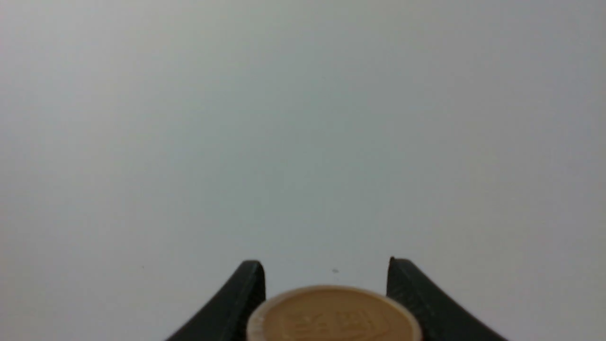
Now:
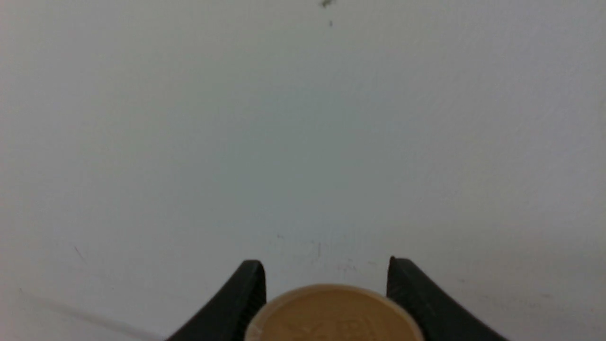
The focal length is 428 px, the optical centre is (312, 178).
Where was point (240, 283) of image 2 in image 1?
on the gripper
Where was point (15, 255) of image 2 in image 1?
out of view
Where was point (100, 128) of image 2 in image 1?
hidden
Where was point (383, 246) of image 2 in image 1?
out of view
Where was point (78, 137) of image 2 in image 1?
hidden
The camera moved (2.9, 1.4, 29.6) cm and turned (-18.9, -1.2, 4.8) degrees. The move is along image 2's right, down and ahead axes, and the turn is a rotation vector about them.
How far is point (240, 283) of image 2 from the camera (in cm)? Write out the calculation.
Match in image 1: it moves with the camera, so can't triangulate
Depth ≈ 9.9 cm
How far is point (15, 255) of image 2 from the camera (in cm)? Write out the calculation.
Match in image 1: out of view, so can't triangulate
Depth ≈ 35.3 cm
